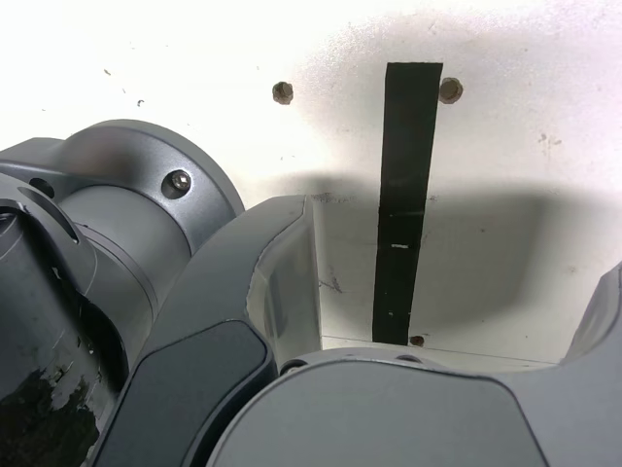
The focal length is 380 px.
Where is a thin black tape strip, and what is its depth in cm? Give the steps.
Position in the image: (403, 195)
Endpoints: (380, 199), (425, 204)
Size in pixels = sqrt((425 - 380)^2 + (204 - 199)^2) = 45 px
Physical size: about 2.0 cm
Depth = focal length * physical size / size in pixels = 380 * 2.0 / 45 = 16.9 cm
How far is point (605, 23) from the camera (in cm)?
12.2
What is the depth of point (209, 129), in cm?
16.8
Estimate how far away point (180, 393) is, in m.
0.064
